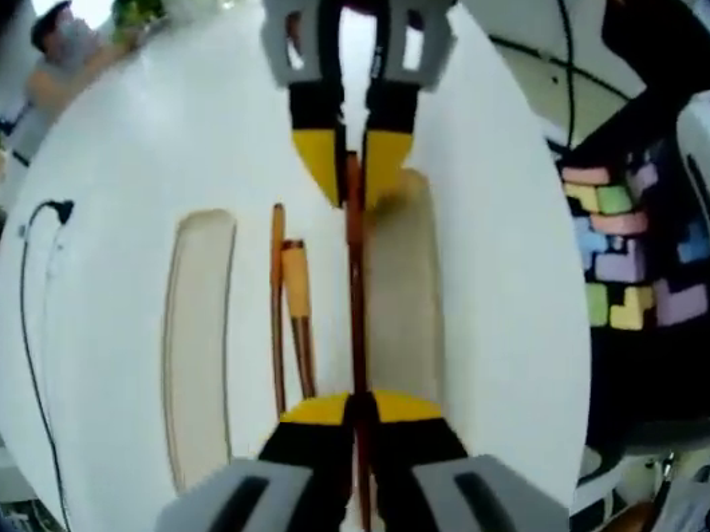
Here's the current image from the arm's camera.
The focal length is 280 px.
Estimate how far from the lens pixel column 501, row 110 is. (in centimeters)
23.8 centimeters.

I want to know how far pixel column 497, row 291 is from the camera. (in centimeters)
17.8 centimeters.

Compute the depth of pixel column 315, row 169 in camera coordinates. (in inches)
5.1 inches.

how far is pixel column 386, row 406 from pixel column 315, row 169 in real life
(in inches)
4.3 inches.

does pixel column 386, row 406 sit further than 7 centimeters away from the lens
Yes.

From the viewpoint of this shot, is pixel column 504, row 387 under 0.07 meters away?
No.

